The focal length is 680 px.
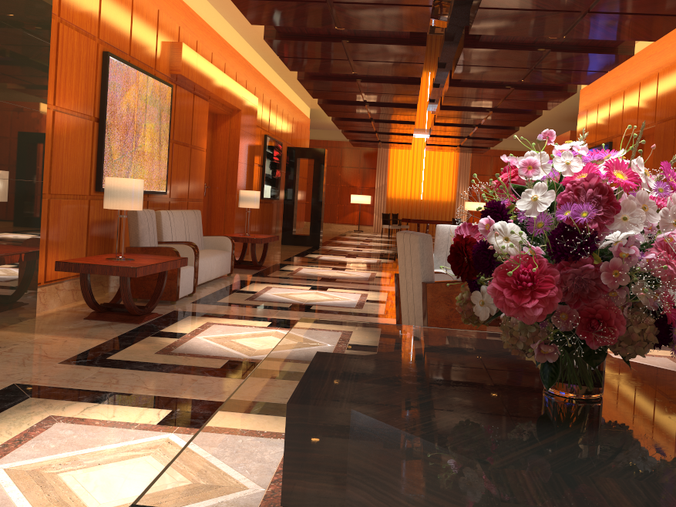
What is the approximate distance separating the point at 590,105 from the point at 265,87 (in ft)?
22.8

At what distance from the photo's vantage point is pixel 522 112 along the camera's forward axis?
14326mm

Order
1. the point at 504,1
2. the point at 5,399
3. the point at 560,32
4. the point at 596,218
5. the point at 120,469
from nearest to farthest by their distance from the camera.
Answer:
1. the point at 596,218
2. the point at 120,469
3. the point at 5,399
4. the point at 504,1
5. the point at 560,32

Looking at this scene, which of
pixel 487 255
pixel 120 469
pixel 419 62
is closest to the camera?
pixel 487 255

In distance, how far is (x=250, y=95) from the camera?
1291cm

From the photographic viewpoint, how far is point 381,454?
120 centimetres

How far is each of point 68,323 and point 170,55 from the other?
4.42 m

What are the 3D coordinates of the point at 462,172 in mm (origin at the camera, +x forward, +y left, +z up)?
(28034, -5163, 3363)

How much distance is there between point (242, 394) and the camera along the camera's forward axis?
1517mm

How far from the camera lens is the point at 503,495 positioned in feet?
3.49

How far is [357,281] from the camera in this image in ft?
33.8

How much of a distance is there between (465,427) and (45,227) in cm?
563

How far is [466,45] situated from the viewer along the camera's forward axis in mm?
8742

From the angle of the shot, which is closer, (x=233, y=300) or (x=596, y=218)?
(x=596, y=218)

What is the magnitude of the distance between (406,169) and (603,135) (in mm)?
15702

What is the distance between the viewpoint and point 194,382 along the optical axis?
4.31 metres

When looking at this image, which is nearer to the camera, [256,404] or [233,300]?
[256,404]

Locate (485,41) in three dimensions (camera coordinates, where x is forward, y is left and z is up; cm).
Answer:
(870, -191, 275)

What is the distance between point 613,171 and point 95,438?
2.71m

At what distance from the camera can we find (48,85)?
5.89 m

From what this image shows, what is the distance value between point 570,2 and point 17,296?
5.76 meters

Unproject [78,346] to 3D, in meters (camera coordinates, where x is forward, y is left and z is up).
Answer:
(5.08, 1.91, -0.68)

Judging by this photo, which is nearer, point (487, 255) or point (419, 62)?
point (487, 255)
